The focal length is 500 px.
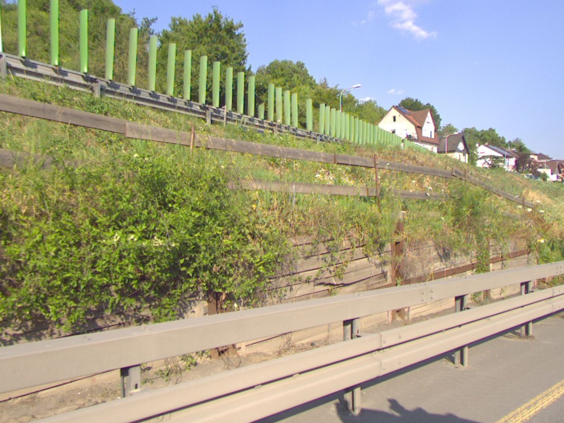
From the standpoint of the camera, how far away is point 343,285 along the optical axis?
692cm

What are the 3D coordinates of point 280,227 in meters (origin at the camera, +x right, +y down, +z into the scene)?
(-0.02, 0.18, 5.85)

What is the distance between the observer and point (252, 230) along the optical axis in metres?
5.65

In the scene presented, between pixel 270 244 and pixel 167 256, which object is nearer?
pixel 167 256

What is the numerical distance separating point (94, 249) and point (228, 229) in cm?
158

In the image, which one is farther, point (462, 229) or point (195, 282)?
point (462, 229)

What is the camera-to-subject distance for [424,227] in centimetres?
818

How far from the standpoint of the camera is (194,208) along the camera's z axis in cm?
472

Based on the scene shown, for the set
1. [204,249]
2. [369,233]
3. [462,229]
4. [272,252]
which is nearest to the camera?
[204,249]

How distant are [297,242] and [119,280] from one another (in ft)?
8.73

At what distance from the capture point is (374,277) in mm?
7500

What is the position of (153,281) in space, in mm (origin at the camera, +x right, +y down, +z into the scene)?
(-1144, 599, 4318)

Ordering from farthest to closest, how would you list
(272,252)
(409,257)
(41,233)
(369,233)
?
1. (409,257)
2. (369,233)
3. (272,252)
4. (41,233)

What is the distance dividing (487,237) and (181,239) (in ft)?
23.6

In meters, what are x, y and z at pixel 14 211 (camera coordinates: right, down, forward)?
(-2.05, 0.00, 3.62)

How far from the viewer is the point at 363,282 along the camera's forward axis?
7.30m

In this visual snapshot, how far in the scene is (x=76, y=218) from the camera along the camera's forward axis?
160 inches

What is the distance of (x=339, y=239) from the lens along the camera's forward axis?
6.84m

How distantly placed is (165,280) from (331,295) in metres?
2.97

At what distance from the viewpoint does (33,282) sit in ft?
11.4

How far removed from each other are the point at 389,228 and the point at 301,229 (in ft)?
5.62

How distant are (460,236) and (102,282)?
260 inches

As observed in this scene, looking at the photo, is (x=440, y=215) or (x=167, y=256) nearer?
(x=167, y=256)
